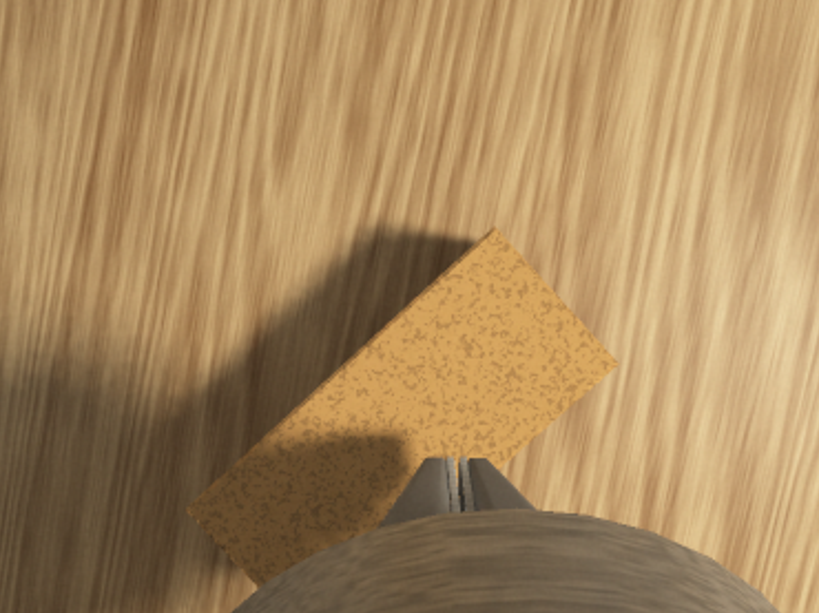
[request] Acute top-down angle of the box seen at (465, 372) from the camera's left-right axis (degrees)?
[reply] Approximately 42°.
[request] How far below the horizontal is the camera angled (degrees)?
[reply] Approximately 88°.
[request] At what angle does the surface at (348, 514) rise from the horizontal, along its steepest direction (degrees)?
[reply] Approximately 0°.
